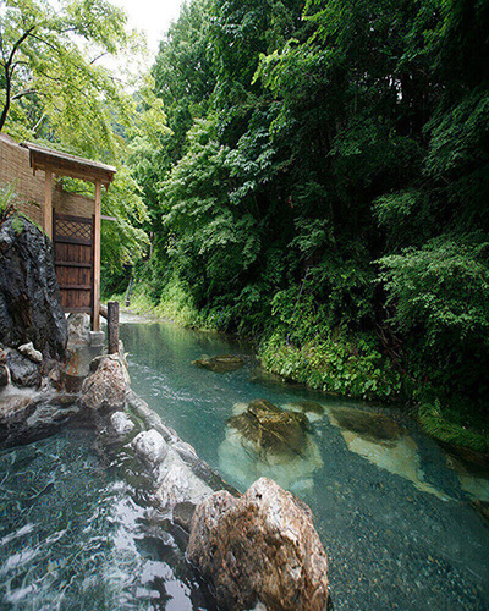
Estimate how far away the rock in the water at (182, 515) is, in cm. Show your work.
Opposite edges: (188, 501), (188, 533)
Actual span ≈ 33.1 cm
Span in the image = 533 - 501 = 32 px
Focal length ≈ 270 px
Depth = focal length · actual span / span in the image = 270 · 33.1 / 32 = 279.3 cm
